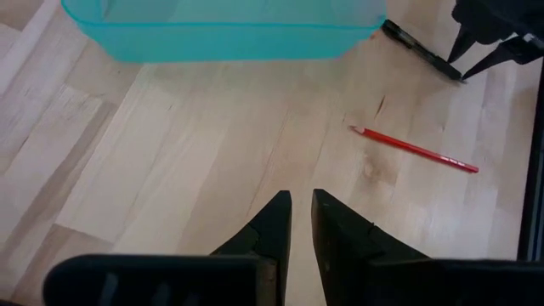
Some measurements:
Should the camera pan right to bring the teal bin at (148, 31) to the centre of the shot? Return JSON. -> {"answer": "no"}
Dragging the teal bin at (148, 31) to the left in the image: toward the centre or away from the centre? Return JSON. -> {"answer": "away from the centre"}
